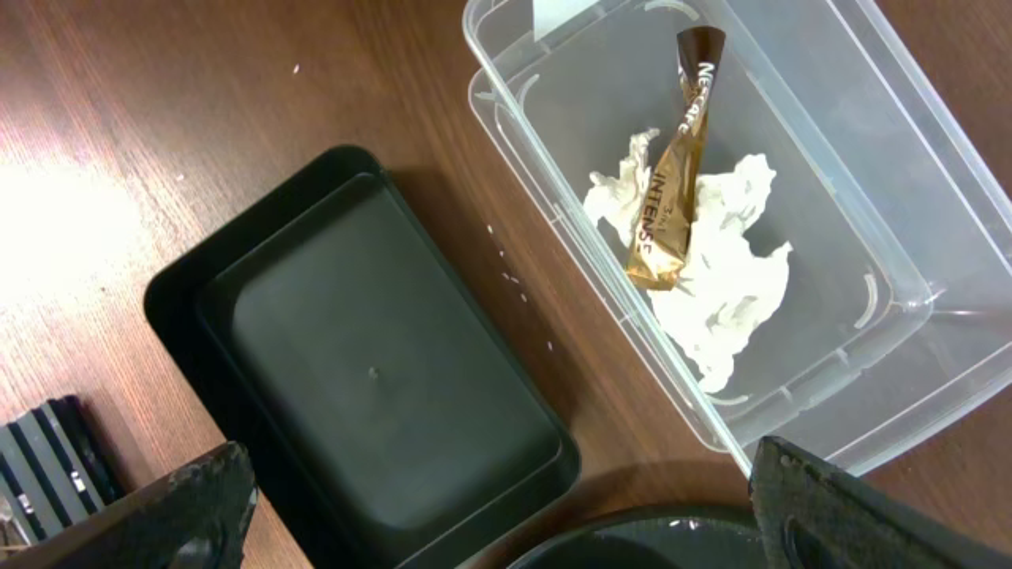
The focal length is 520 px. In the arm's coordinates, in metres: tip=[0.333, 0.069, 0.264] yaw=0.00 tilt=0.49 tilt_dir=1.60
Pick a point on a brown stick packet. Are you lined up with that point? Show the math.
Brown stick packet: pixel (658, 250)
Going straight down, the gripper lands at: (512, 347)
Error right in the picture: about 0.094 m
Error up in the picture: about 0.066 m
Picture right, in the arm's axes = (cos(yaw), sin(yaw)) = (cos(0.00), sin(0.00)) = (1.000, 0.000)
Picture up, in the arm's axes = (-sin(yaw), cos(yaw)) = (0.000, 1.000)
Move = error right * picture right + error up * picture up = 0.094 * (1.000, 0.000) + 0.066 * (0.000, 1.000) = (0.094, 0.066) m
Target = tip + move = (0.333, 0.069) + (0.094, 0.066) = (0.427, 0.135) m
Distance to move = sqrt(0.094^2 + 0.066^2) = 0.115 m
Lined up (within 0.02 m)? 0.115 >= 0.02, so no
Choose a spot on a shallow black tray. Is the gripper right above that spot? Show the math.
Shallow black tray: pixel (332, 340)
Going straight down, the gripper lands at: (512, 347)
Error right in the picture: about -0.130 m
Error up in the picture: about 0.003 m
Picture right, in the arm's axes = (cos(yaw), sin(yaw)) = (cos(0.00), sin(0.00)) = (1.000, 0.000)
Picture up, in the arm's axes = (-sin(yaw), cos(yaw)) = (0.000, 1.000)
Move = error right * picture right + error up * picture up = -0.130 * (1.000, 0.000) + 0.003 * (0.000, 1.000) = (-0.130, 0.003) m
Target = tip + move = (0.333, 0.069) + (-0.130, 0.003) = (0.203, 0.072) m
Distance to move = sqrt((-0.130)^2 + 0.003^2) = 0.130 m
Lined up (within 0.02 m)? 0.130 >= 0.02, so no
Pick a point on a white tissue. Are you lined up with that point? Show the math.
White tissue: pixel (725, 299)
Going straight down, the gripper lands at: (512, 347)
Error right in the picture: about 0.141 m
Error up in the picture: about 0.034 m
Picture right, in the arm's axes = (cos(yaw), sin(yaw)) = (cos(0.00), sin(0.00)) = (1.000, 0.000)
Picture up, in the arm's axes = (-sin(yaw), cos(yaw)) = (0.000, 1.000)
Move = error right * picture right + error up * picture up = 0.141 * (1.000, 0.000) + 0.034 * (0.000, 1.000) = (0.141, 0.034) m
Target = tip + move = (0.333, 0.069) + (0.141, 0.034) = (0.474, 0.103) m
Distance to move = sqrt(0.141^2 + 0.034^2) = 0.145 m
Lined up (within 0.02 m)? 0.145 >= 0.02, so no
